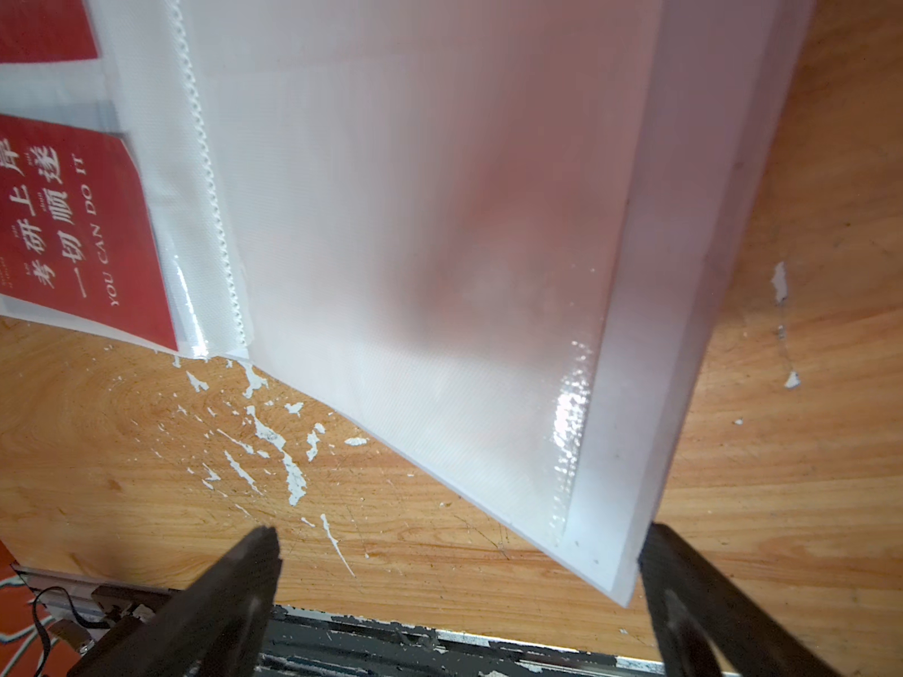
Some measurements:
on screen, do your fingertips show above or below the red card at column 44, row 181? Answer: below
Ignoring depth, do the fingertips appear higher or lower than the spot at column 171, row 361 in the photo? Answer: lower
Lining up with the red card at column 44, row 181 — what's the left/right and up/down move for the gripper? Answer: left 6.7 inches / up 2.8 inches
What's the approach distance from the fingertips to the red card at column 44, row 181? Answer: 3.9 inches
